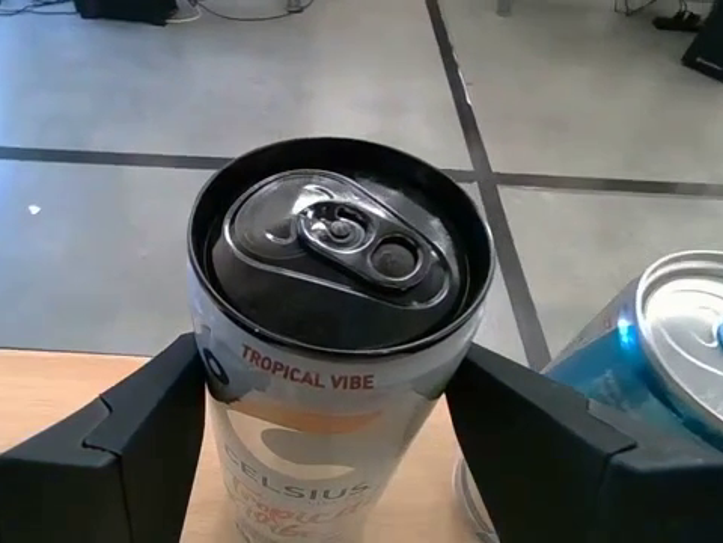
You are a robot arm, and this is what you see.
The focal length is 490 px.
Query: What planar move lines the claw up with the Tropical Vibe can at pixel <332, 326>, no forward motion? No need to be exact.
Result: 0 cm to the left; 2 cm up
Query: How far do the arm's fingertips sit from the blue can at pixel <684, 362>? No need to be exact.
Result: 7 cm
